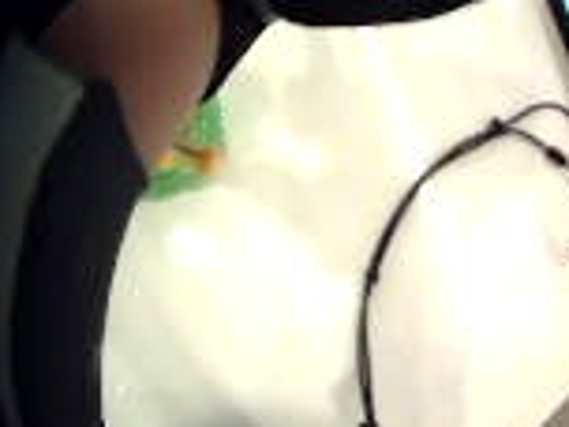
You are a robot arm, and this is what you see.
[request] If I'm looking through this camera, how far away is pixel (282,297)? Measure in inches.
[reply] About 8.9 in.
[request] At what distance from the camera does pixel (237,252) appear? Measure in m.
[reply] It's about 0.226 m away.
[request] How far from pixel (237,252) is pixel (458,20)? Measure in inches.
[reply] My estimate is 9.7 in.
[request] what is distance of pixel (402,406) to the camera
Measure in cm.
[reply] Maybe 23.1 cm.
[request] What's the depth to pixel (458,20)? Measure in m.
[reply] About 0.189 m from the camera.
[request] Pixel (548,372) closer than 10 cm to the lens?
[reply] No.
